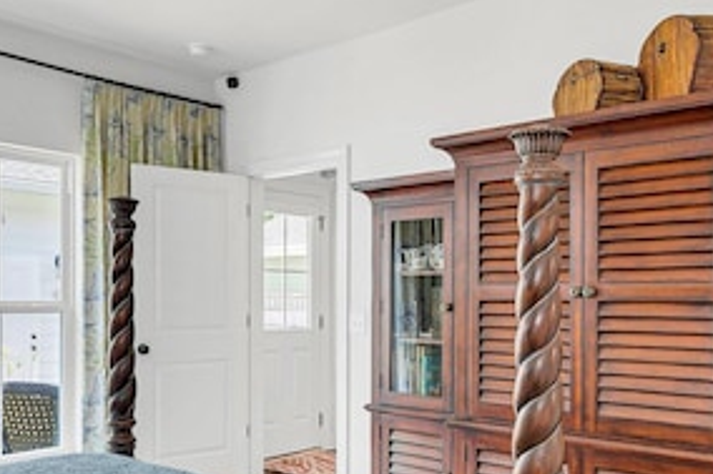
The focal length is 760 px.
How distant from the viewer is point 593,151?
2.89 m

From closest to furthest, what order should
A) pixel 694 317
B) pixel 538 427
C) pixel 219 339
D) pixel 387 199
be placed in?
pixel 538 427 < pixel 694 317 < pixel 387 199 < pixel 219 339

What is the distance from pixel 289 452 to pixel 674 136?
13.8 ft

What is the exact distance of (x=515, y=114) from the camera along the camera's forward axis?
3.92 m

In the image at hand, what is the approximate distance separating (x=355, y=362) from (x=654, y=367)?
1.99m

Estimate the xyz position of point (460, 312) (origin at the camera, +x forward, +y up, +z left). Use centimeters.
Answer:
(329, -33, -43)

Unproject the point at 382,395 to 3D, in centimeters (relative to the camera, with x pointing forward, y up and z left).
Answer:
(363, -77, -12)

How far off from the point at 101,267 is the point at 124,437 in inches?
71.0

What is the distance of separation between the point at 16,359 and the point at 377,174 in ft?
7.53

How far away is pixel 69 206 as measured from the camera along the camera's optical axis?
4.40m

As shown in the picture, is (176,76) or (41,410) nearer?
(41,410)

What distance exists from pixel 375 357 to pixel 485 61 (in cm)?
160

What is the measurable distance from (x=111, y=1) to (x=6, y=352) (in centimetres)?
196

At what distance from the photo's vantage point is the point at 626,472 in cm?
273

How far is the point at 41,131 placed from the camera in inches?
167

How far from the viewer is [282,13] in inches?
165

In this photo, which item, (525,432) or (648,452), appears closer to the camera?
(525,432)

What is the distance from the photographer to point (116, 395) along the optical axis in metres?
2.68

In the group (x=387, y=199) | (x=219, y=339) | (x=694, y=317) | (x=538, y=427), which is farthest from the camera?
(x=219, y=339)

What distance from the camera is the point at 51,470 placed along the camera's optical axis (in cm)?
224

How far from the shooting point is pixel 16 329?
4.11 m

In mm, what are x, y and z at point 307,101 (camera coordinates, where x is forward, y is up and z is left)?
(4821, 819, 319)

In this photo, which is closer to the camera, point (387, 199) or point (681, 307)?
point (681, 307)
